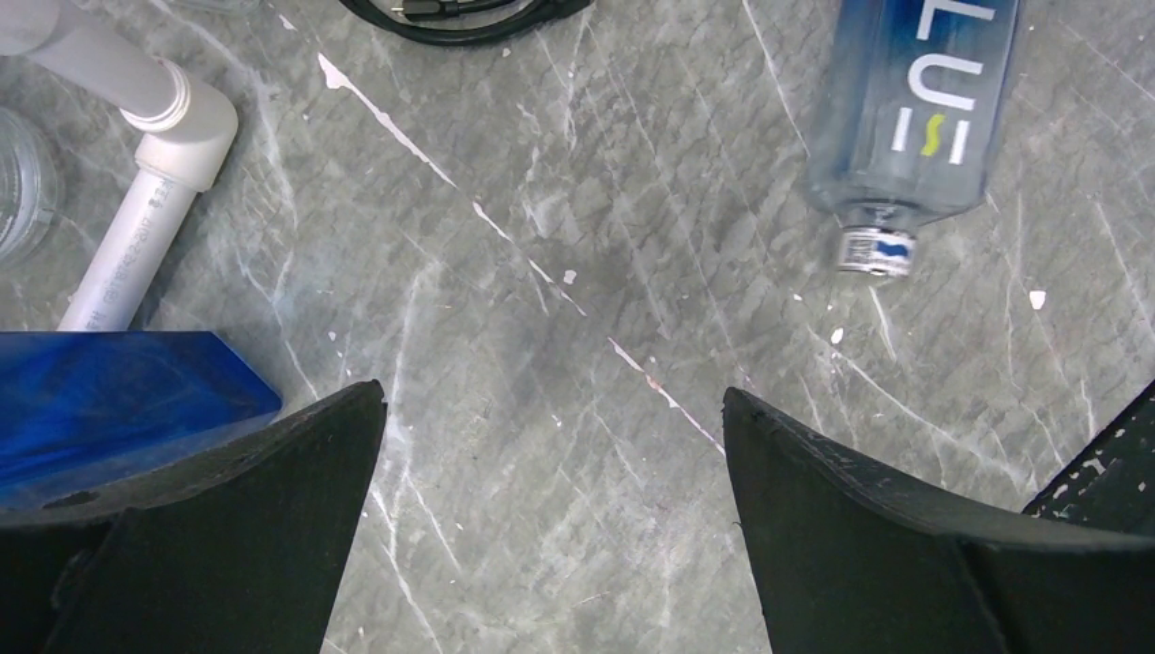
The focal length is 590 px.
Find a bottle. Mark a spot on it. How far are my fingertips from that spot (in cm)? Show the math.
Where the fingertips would meet: at (551, 399), depth ≈ 14.9 cm
Bottle: at (30, 183), depth ≈ 29.9 cm
Forward = object depth - fingertip depth = 29.9 - 14.9 = 15.0 cm
Right of the fingertips ≈ -27.4 cm
Down from the fingertips ≈ -9.3 cm
Straight-line distance = √(forward² + right² + down²) = √(15.0² + (-27.4)² + (-9.3)²) = 32.6 cm
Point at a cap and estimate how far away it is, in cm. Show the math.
Position in the image: (876, 248)
Edges: (839, 245), (913, 257)
Span in the image = √((913 - 839)² + (257 - 245)²) = 75 px
Actual span ≈ 3.6 cm
Depth = focal length · actual span / span in the image = 590 · 3.6 / 75 = 28.3 cm
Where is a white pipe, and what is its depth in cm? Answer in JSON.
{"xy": [154, 207], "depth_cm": 28.2}
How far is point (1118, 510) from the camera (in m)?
0.30
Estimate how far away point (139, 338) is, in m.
0.25
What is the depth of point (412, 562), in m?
0.31
